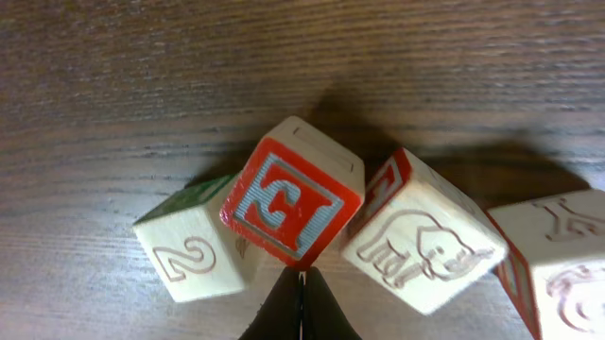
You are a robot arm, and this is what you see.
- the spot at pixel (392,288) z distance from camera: 8 cm.
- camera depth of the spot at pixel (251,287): 13 cm.
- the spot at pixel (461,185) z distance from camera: 10 cm.
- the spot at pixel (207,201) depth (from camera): 9 cm.
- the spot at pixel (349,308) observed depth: 13 cm.
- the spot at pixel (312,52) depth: 10 cm.
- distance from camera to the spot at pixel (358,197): 7 cm.
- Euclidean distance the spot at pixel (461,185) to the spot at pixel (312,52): 6 cm.
